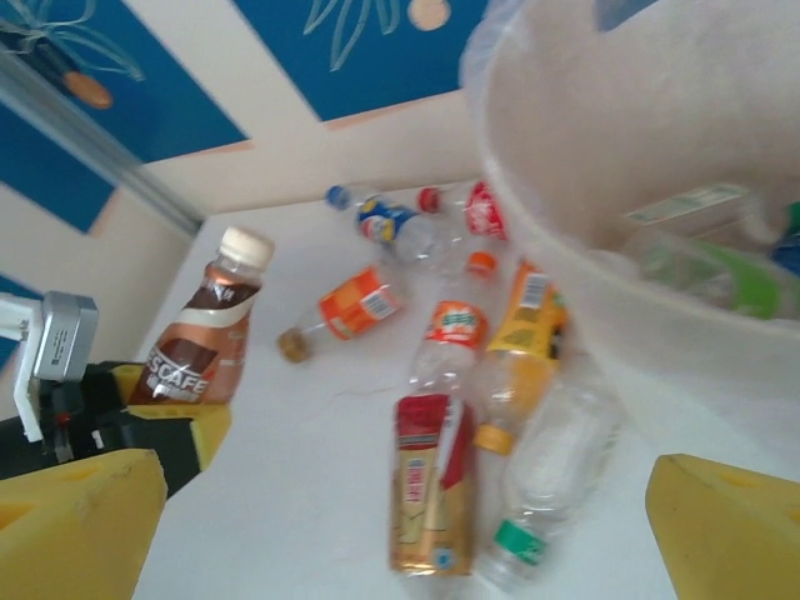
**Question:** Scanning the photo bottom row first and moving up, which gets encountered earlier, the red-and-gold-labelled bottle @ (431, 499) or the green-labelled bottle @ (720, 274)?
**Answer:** the red-and-gold-labelled bottle

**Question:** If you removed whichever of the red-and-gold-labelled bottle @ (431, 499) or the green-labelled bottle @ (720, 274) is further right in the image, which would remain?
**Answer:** the red-and-gold-labelled bottle

